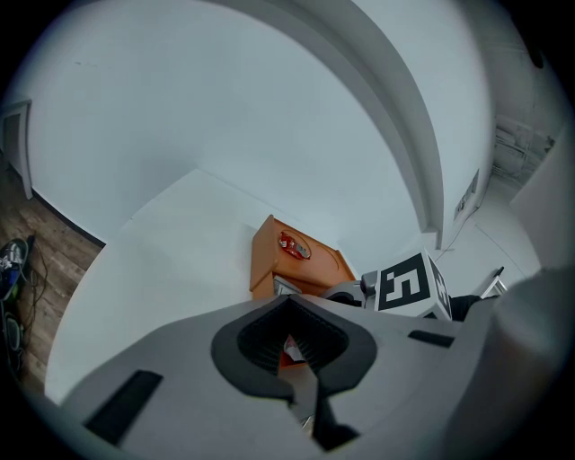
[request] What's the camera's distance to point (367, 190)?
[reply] ~64.2 cm.
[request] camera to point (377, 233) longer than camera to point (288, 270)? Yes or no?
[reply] Yes.
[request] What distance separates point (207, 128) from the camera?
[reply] ~34.5 cm.
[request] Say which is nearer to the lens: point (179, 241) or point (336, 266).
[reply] Point (179, 241).
